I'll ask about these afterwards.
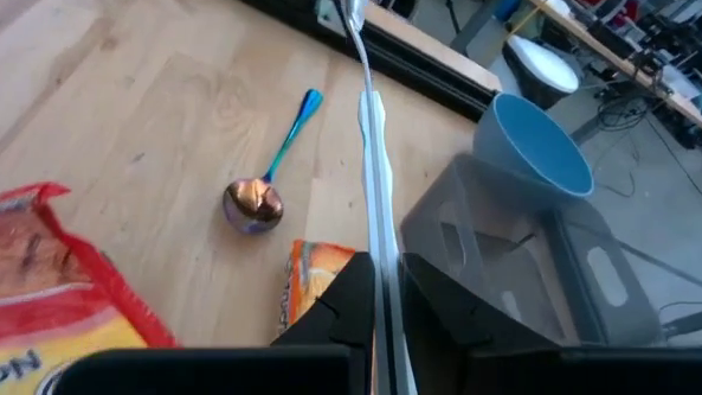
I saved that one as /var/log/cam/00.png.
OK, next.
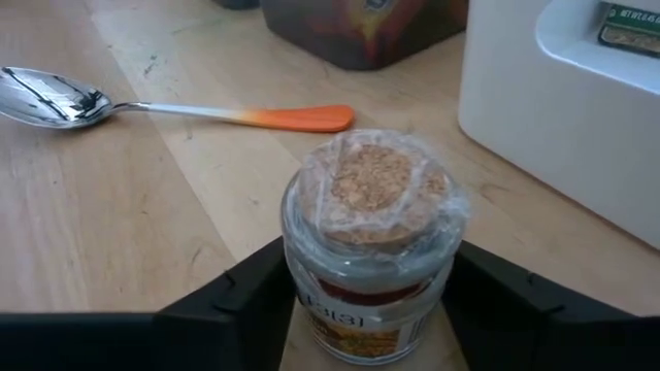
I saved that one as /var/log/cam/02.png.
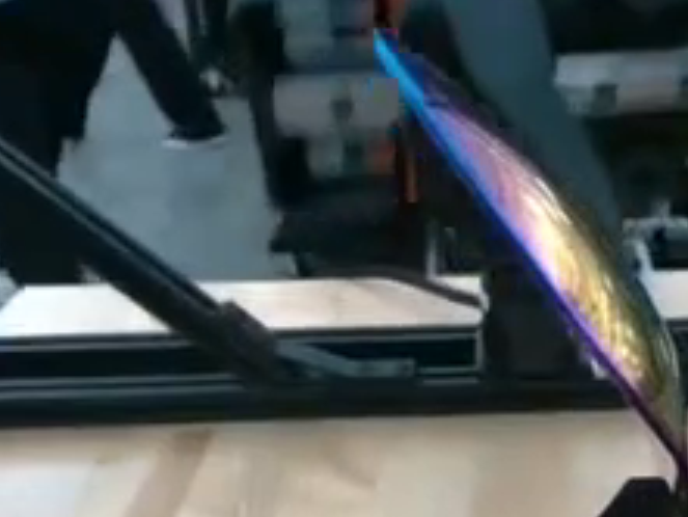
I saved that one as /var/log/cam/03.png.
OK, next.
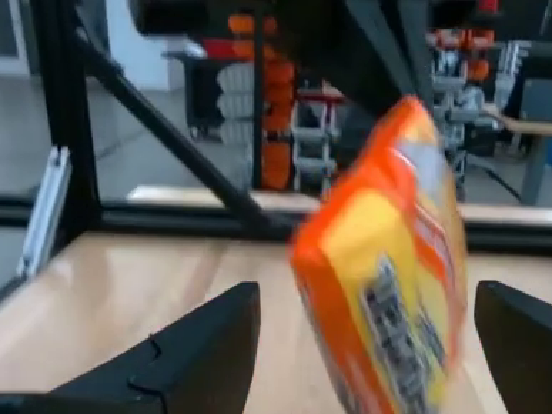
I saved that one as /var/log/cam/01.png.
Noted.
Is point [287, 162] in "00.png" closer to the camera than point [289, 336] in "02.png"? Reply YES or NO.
NO.

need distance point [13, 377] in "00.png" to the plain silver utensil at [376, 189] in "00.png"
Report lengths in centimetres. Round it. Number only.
15

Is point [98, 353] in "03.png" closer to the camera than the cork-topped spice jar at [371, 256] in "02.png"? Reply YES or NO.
NO.

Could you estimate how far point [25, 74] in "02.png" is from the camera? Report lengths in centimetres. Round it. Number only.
18

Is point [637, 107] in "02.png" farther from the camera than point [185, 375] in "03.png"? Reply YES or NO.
NO.

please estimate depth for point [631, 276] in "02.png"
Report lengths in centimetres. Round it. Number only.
10

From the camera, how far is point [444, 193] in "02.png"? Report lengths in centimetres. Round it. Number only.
6

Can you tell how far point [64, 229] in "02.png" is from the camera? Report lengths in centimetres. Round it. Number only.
13

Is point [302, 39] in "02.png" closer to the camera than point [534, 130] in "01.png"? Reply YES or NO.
YES.

